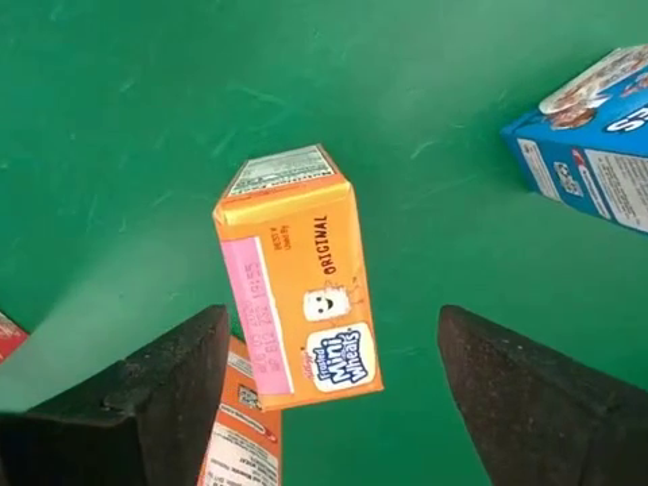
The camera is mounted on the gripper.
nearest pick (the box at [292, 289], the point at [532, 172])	the box at [292, 289]
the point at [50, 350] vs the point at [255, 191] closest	the point at [255, 191]
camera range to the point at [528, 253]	10.7 inches
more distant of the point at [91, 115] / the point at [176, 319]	the point at [176, 319]
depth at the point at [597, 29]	9.3 inches
